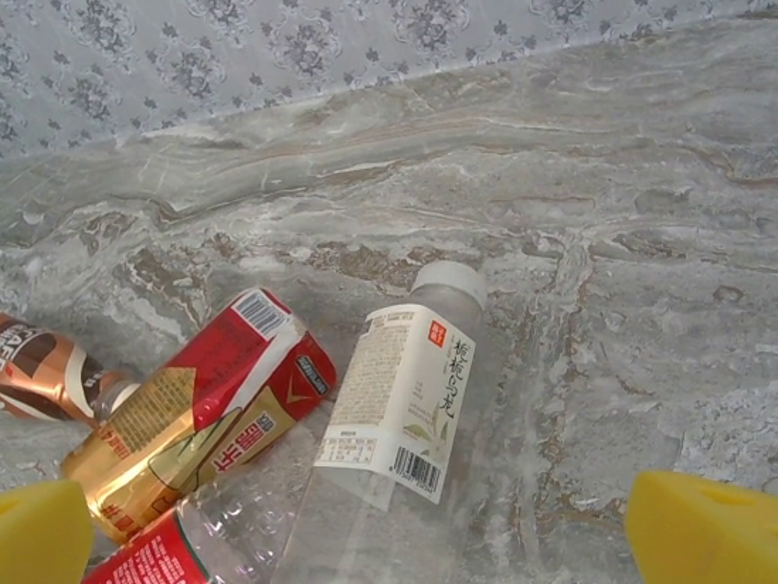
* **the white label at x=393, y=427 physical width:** 5.5 cm
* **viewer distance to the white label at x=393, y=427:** 22.7 cm
